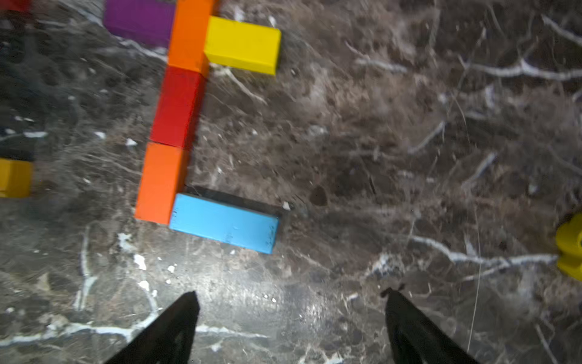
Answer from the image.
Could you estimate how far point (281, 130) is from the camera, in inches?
7.3 in
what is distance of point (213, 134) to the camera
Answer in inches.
7.3 in
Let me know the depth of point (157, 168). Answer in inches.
6.7 in
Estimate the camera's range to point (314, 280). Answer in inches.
7.2 in
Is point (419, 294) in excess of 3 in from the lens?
Yes
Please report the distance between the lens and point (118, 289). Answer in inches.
7.1 in
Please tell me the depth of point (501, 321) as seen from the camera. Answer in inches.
7.2 in
